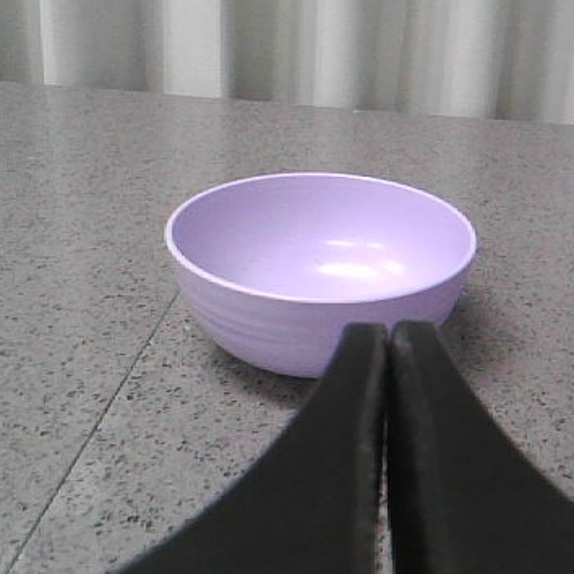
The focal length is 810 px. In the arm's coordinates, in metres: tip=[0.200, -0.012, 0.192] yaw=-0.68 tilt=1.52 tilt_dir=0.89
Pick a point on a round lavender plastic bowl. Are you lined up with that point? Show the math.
Round lavender plastic bowl: at (286, 258)
Where the gripper would land, going straight down: below the image
Error right in the image ≈ -0.041 m
Error up in the image ≈ 0.254 m
Image right, in the arm's axes = (cos(yaw), sin(yaw)) = (cos(-0.68), sin(-0.68)) = (0.778, -0.629)
Image up, in the arm's axes = (-sin(yaw), cos(yaw)) = (0.629, 0.778)
Move = error right × image right + error up × image up = -0.041 × (0.778, -0.629) + 0.254 × (0.629, 0.778) = (0.128, 0.223) m
Goal = tip + move = (0.200, -0.012) + (0.128, 0.223) = (0.328, 0.211) m
Length of the move = √(0.128² + 0.223²) = 0.257 m
Lined up (within 0.02 m)? 0.257 ≥ 0.02, so no
